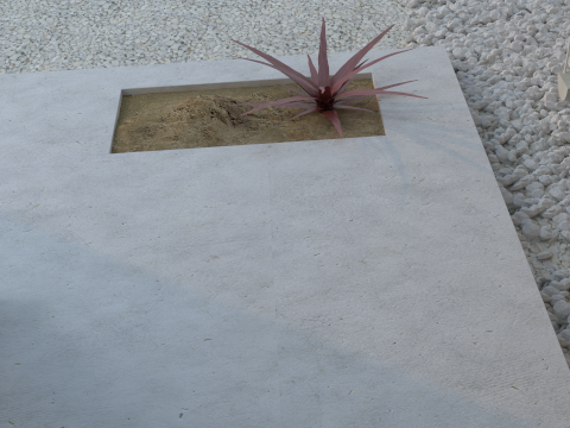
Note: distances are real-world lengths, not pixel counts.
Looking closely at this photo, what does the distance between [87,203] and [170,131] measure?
0.54 m

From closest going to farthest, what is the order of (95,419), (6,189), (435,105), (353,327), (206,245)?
(95,419), (353,327), (206,245), (6,189), (435,105)

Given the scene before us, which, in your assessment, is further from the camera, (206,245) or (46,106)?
(46,106)

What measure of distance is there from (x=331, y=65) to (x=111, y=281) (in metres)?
1.66

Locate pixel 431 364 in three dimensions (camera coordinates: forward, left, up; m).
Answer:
(2.80, -0.40, -0.40)

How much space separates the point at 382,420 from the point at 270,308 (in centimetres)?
58

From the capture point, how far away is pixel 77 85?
445 centimetres

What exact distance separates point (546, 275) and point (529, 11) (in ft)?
7.17

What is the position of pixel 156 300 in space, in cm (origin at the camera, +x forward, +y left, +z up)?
(312, 38, -26)

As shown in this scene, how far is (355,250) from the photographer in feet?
10.8

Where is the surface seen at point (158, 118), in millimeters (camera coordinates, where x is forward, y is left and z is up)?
(4124, 483, 358)

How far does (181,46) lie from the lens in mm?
5019

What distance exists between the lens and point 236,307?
10.1 feet

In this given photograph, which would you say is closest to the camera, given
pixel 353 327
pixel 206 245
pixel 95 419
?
pixel 95 419

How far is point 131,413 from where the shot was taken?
106 inches

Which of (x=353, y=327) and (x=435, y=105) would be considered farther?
(x=435, y=105)

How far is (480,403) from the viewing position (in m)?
2.65

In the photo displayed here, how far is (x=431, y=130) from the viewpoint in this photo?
3942mm

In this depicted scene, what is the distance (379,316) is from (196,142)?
1264 millimetres

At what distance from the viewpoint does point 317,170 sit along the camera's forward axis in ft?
12.2

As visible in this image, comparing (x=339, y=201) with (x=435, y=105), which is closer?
(x=339, y=201)

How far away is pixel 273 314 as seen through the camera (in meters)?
3.03

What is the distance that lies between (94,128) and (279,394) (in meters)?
1.73
